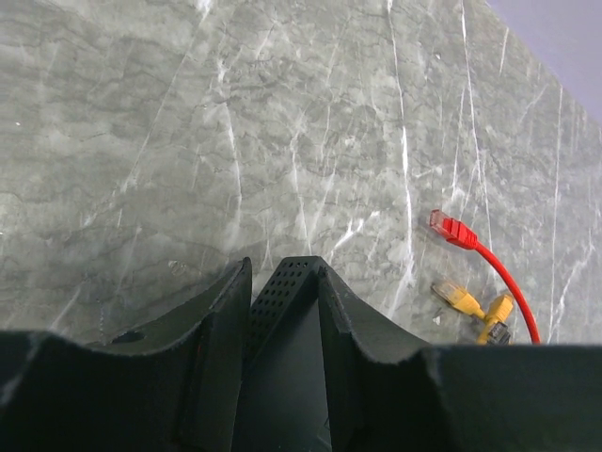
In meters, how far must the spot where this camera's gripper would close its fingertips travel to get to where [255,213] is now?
0.033

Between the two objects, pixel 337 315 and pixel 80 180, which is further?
pixel 80 180

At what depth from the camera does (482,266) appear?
0.946 ft

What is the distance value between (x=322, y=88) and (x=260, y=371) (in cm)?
14.6

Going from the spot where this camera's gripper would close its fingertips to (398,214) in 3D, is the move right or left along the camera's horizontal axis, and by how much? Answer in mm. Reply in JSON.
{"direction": "right", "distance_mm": 67}

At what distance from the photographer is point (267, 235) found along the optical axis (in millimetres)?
169

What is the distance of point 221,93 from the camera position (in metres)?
0.162

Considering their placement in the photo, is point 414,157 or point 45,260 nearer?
point 45,260

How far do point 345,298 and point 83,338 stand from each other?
0.288 feet

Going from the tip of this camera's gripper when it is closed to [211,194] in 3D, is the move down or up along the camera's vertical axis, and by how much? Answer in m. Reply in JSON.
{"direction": "up", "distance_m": 0.032}

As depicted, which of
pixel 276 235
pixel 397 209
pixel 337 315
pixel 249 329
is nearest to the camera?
pixel 337 315

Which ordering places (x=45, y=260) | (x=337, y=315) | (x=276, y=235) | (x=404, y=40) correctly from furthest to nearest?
(x=404, y=40) > (x=276, y=235) > (x=45, y=260) > (x=337, y=315)

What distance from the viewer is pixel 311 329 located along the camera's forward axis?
154 millimetres

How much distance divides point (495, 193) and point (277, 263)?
0.766 ft

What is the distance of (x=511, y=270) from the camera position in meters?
0.319

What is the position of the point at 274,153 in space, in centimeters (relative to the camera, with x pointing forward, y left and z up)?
(17.6, 1.2, 3.6)

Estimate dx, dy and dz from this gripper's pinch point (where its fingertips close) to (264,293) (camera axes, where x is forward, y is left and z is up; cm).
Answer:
(1.1, 0.9, -1.0)

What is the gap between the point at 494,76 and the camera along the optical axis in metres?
0.337

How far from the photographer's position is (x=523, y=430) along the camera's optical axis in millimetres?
29

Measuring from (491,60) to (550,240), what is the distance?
194mm

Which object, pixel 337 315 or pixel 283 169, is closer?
pixel 337 315

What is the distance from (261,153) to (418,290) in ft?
0.441

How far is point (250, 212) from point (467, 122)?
22.1 centimetres

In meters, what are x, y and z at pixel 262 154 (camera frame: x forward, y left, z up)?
(0.172, 0.017, 0.034)

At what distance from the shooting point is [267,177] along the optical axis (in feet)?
0.565

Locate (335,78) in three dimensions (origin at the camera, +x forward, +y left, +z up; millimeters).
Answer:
(207, -20, 84)

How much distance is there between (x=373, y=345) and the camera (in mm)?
72
